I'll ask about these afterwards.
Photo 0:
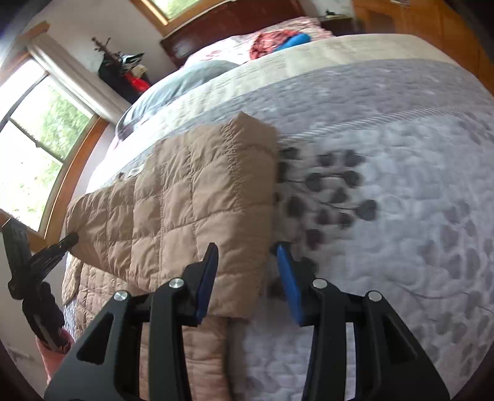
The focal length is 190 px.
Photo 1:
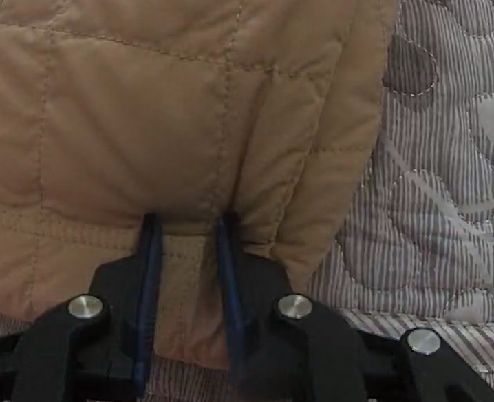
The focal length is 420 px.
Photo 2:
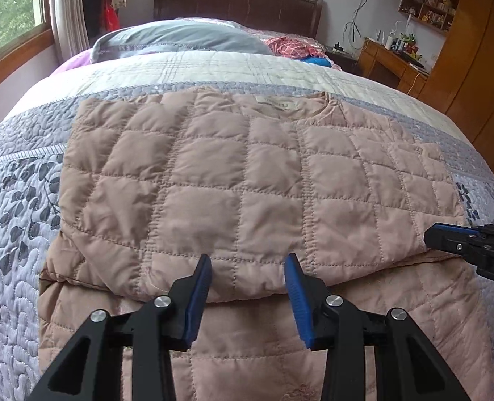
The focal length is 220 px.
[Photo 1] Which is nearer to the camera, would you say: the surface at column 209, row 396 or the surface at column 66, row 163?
surface at column 66, row 163
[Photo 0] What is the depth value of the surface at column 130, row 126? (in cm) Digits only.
86
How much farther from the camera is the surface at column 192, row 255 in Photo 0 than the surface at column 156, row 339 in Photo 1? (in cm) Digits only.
4
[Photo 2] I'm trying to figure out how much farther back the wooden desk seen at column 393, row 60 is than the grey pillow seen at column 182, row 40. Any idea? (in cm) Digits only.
104
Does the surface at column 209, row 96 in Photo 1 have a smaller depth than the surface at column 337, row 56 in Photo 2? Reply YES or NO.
YES
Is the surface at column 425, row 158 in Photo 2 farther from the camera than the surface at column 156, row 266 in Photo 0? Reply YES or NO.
YES
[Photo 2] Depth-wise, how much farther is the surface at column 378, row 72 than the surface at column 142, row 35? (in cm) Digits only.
134
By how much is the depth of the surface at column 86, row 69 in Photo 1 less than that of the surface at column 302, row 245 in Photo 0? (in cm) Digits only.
6
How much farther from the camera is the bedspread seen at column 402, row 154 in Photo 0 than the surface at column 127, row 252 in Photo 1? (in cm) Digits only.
3
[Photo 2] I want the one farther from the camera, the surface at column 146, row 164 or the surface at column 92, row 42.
surface at column 92, row 42
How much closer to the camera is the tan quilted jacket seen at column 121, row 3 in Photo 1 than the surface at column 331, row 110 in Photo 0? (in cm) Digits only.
11
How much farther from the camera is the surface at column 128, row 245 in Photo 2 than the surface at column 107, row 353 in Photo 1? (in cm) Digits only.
5
